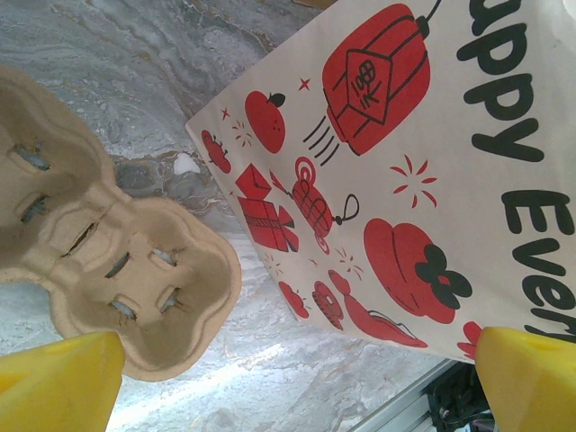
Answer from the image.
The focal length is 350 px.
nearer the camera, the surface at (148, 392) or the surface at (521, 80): The surface at (521, 80)
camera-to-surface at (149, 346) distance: 23.9 centimeters
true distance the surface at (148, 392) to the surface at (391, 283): 19.8 centimeters
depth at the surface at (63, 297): 19.7 centimeters
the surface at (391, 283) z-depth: 20.4 centimeters
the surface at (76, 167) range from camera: 22.5 centimeters
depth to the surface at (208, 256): 25.5 centimeters
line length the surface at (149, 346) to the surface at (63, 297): 6.8 centimeters
